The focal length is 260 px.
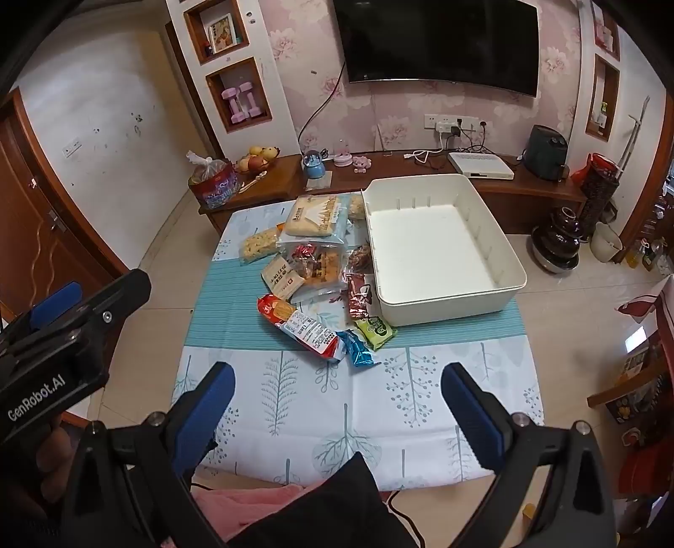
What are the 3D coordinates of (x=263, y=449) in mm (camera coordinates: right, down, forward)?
(-111, 238, 323)

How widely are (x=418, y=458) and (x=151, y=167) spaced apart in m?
2.651

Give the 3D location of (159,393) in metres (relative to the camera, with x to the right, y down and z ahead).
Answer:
(-0.990, 0.570, 1.099)

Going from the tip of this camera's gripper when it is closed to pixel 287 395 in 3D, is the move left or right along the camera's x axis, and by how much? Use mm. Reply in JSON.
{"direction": "left", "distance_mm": 77}

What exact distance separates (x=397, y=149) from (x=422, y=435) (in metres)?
1.478

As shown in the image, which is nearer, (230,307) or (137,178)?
(230,307)

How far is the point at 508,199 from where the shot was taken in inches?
42.49

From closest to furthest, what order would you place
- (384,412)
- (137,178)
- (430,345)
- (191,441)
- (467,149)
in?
(191,441), (384,412), (430,345), (467,149), (137,178)

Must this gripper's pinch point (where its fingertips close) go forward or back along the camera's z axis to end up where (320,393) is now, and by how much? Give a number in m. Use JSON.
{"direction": "forward", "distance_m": 0.235}

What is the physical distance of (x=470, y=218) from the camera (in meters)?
0.492

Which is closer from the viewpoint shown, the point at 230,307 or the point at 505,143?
the point at 230,307

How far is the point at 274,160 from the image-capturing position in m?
1.180

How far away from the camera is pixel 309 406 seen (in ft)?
1.166

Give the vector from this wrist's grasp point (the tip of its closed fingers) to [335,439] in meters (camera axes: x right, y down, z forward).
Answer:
(-0.004, 0.173, 0.191)

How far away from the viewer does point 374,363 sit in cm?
37.7

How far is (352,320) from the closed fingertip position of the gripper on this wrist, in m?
0.299

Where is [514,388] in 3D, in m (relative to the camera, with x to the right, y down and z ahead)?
(0.268, 0.148, 0.304)

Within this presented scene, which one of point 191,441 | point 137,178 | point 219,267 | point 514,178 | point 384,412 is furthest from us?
point 137,178

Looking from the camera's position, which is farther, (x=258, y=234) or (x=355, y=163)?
(x=355, y=163)

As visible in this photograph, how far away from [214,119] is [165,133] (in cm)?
133.8

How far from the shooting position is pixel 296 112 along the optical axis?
1175 mm

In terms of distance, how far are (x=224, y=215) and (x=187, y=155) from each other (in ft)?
1.206

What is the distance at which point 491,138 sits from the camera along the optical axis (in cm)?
114.9

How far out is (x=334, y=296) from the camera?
46.2 centimetres

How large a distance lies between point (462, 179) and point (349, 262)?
0.317 m

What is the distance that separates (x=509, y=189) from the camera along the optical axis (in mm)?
1033

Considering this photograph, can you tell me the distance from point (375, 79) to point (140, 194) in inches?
79.34
